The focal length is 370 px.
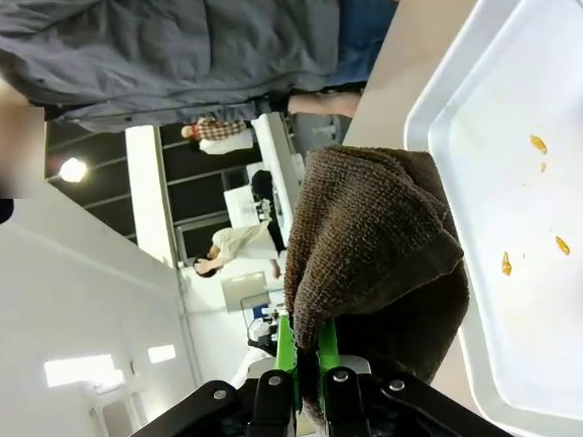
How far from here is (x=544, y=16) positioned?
0.654 feet

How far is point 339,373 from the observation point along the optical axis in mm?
101

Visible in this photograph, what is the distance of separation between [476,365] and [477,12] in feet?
1.17

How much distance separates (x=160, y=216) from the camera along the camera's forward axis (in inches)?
214.89

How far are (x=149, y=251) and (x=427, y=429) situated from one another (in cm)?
572.5

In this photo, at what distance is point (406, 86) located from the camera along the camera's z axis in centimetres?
44.9

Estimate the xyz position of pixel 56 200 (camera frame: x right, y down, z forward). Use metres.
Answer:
(-1.947, -0.159, 2.638)

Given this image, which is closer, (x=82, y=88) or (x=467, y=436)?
(x=467, y=436)

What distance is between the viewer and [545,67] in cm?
21.9

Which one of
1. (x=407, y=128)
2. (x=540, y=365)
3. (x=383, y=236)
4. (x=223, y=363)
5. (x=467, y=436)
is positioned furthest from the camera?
(x=223, y=363)

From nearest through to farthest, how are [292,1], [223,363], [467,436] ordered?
[467,436], [292,1], [223,363]

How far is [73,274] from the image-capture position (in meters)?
2.65

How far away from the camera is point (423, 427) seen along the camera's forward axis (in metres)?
0.08

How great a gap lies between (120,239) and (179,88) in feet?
12.46

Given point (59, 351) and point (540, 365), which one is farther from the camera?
point (59, 351)

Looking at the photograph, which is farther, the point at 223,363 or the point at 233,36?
the point at 223,363

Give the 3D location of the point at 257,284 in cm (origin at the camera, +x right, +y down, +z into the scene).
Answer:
(-53.0, 102.5, 570.3)

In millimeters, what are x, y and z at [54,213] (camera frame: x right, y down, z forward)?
(-1924, -50, 2579)

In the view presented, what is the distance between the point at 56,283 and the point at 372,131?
2.69 m

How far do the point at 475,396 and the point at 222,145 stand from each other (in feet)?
14.17

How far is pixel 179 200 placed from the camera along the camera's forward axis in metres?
5.71

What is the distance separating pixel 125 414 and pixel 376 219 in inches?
136.43

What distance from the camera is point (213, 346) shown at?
536.5 cm
